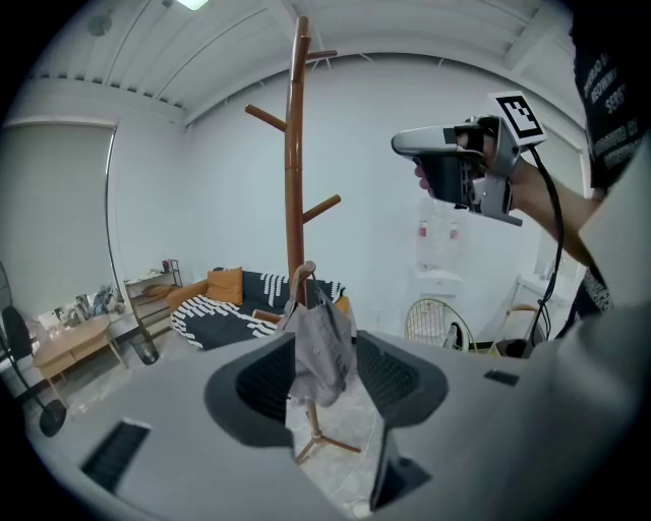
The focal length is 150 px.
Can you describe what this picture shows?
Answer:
A fisheye view of a white-walled room shows a wooden coat rack with a grey bag hanging on it, a sofa behind it, and a person's arm holding a gripper device on the right.
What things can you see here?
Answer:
I can see a wooden coat rack, a grey bag, a sofa with a patterned cover, an orange cushion, a wooden table, a shelf unit and a handheld gripper with a cable.
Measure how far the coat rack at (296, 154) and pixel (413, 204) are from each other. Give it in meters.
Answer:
1.07 meters
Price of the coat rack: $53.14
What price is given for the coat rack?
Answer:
The coat rack's price is given as $53.14.
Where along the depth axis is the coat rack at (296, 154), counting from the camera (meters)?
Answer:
0.24 meters
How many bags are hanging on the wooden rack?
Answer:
One bag
